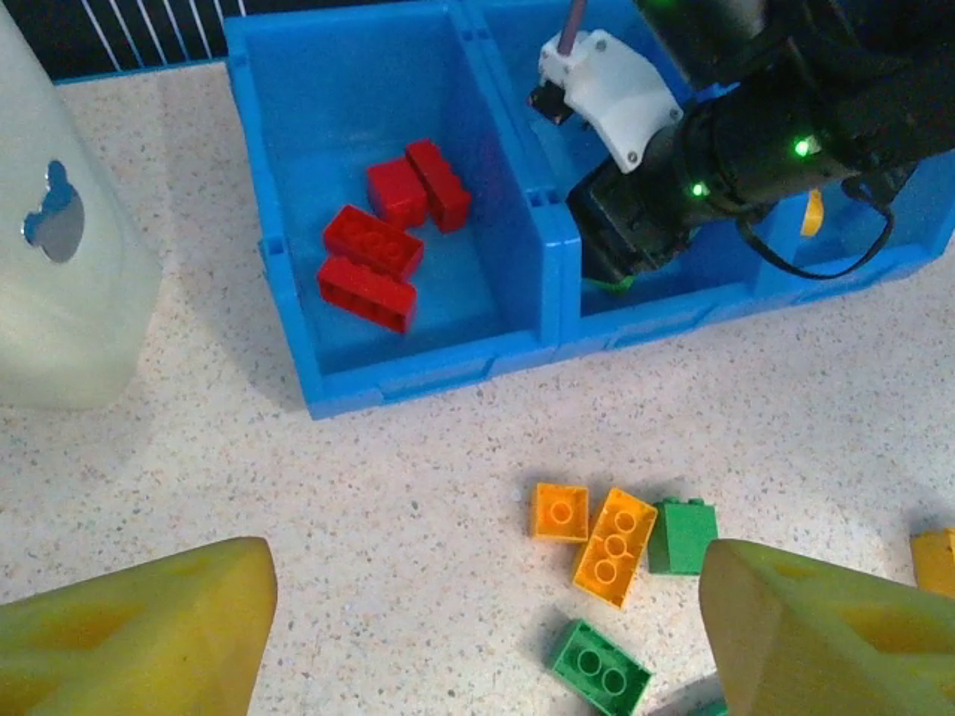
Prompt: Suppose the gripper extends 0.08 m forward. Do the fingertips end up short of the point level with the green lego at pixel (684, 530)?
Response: Yes.

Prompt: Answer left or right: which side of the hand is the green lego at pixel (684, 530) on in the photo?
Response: Right.

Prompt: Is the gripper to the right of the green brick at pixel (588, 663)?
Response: No.

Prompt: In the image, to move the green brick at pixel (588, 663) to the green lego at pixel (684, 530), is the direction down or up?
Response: Up.

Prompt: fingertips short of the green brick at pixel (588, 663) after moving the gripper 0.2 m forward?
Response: No.

